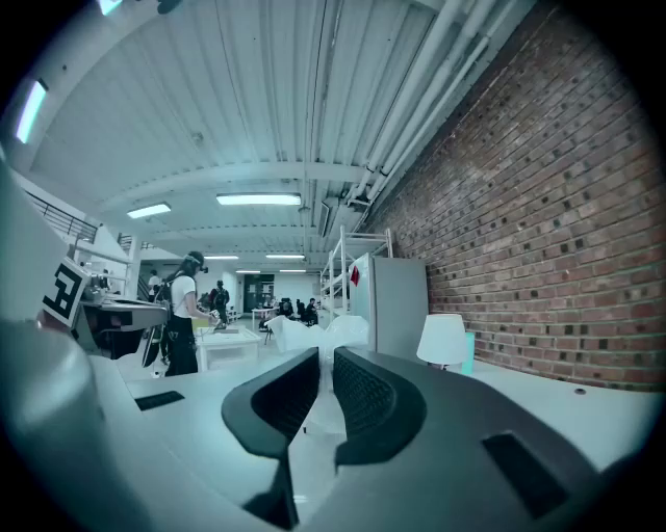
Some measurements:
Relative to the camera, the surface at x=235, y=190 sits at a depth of 221 centimeters.
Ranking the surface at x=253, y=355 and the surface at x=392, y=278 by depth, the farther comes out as the surface at x=253, y=355.
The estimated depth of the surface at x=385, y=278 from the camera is 115 centimeters.
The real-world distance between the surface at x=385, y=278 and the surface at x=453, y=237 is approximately 62 centimeters.
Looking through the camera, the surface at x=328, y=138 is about 149 centimeters away.
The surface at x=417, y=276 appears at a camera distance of 120 centimeters.
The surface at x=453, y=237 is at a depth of 100 centimeters.
